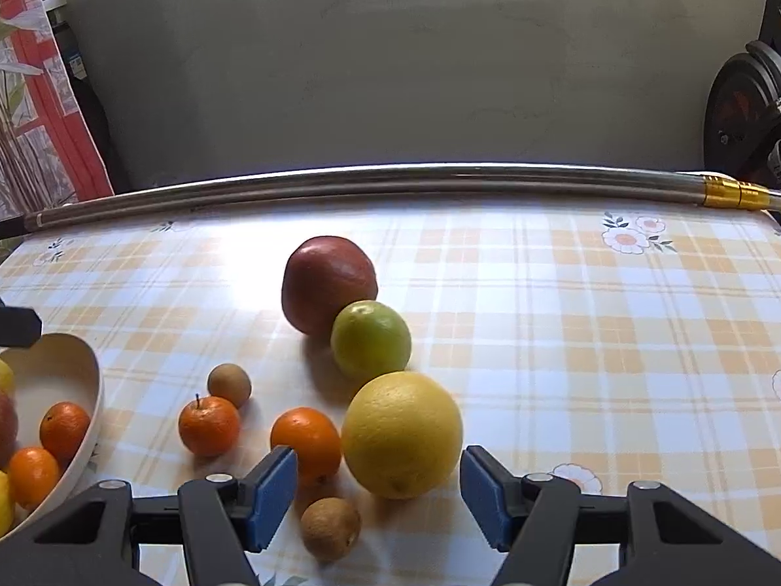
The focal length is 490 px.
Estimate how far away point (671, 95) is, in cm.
108.4
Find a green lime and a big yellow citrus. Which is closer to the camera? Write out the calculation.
Green lime: at (371, 340), depth ≈ 26.1 cm
Big yellow citrus: at (402, 434), depth ≈ 20.0 cm
Compare the depths: 20.0 < 26.1
Closer to the camera: big yellow citrus
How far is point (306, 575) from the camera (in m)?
0.208
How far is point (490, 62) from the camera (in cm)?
118.3
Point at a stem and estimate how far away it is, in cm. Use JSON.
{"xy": [197, 400], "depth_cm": 25.7}
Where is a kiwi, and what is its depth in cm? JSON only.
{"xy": [330, 529], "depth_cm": 20.0}
